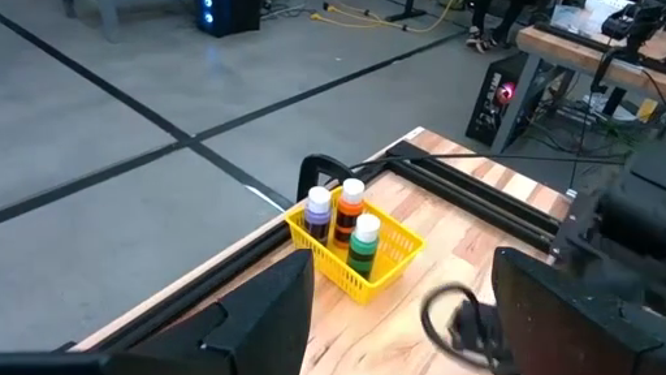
the bottle near (367, 225) camera distance: 0.487 m.
side offset the bottle near (367, 225): 0.017 m to the left.
